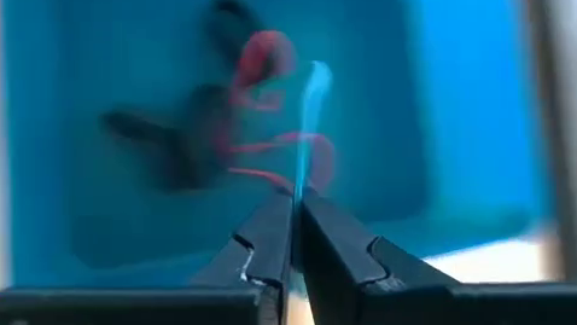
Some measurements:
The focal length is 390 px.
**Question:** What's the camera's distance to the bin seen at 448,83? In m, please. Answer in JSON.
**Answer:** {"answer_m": 0.268}

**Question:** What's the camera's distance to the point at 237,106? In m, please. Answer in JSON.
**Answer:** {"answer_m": 0.222}

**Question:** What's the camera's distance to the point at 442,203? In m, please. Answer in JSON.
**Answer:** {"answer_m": 0.274}

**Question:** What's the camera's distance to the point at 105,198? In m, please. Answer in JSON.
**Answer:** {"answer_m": 0.193}

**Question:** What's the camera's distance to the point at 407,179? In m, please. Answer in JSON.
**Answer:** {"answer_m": 0.271}

